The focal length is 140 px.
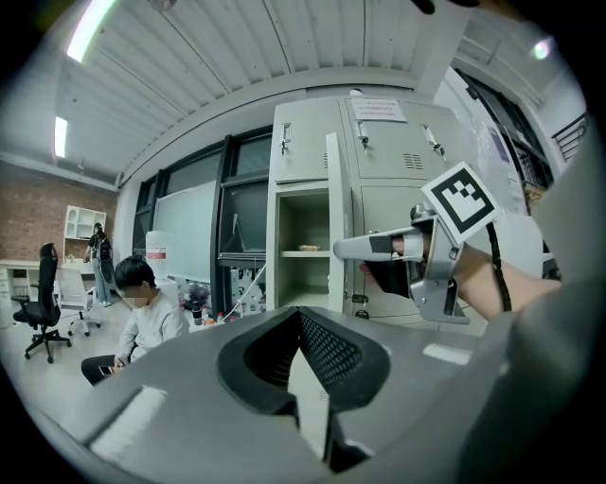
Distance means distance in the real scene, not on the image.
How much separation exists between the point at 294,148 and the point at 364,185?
0.929 ft

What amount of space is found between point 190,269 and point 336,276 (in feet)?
6.42

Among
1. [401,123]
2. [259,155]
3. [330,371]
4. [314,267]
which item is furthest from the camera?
[259,155]

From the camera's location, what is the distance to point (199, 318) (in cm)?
111.7

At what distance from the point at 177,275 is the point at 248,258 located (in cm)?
126.7

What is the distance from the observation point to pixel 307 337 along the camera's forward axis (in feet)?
0.30

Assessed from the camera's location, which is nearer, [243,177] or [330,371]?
[330,371]

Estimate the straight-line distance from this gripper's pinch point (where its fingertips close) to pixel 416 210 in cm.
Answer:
17.3

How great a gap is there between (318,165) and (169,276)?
229.4 centimetres

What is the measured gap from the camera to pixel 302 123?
1.559 ft

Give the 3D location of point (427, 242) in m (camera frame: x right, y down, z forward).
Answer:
(0.126, 0.001, 0.115)

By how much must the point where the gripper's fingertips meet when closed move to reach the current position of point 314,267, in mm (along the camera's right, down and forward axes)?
(75, 100, 715)

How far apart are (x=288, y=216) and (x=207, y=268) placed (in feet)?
4.39

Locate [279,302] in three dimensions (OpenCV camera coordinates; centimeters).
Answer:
(-7.6, 22.4, 49.5)

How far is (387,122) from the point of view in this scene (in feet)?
1.35

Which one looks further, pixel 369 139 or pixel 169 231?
pixel 169 231

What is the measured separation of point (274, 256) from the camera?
471 mm

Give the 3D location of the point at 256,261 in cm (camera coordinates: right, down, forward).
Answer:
(-40.1, 18.3, 124.5)

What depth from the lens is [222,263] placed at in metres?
1.34

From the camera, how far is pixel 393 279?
6.66 inches

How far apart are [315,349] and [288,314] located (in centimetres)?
3.1

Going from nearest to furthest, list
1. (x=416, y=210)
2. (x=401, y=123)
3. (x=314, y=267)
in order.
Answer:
1. (x=416, y=210)
2. (x=401, y=123)
3. (x=314, y=267)

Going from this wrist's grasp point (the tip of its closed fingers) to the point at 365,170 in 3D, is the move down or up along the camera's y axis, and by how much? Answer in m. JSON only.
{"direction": "up", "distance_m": 0.290}

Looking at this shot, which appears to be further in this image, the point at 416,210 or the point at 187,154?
the point at 187,154

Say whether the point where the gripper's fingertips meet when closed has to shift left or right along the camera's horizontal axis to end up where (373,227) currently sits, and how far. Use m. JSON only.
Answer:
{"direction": "right", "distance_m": 0.216}

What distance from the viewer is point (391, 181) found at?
15.91 inches

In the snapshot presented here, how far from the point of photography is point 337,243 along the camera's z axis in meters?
0.19
